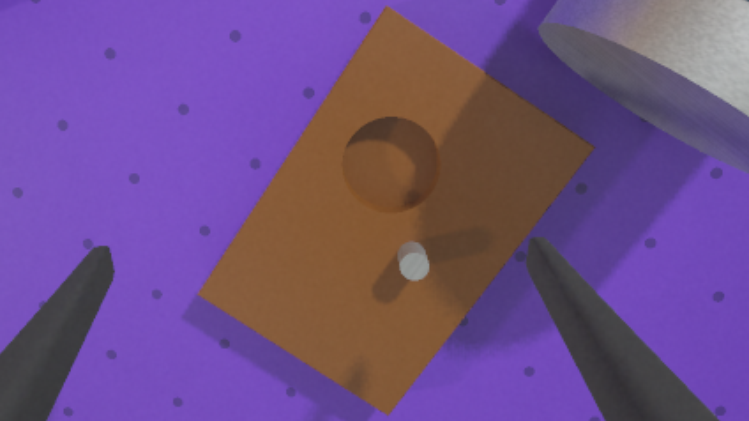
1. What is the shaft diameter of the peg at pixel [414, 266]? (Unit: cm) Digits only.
0.7
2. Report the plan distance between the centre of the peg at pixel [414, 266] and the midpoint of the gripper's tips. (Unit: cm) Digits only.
2.6
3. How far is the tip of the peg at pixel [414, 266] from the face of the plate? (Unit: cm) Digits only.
0.9
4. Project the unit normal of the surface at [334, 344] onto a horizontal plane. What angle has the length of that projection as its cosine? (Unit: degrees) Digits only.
90
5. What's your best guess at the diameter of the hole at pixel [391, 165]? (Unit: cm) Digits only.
2.6
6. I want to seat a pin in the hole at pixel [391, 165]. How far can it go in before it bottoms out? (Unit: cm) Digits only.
0.7
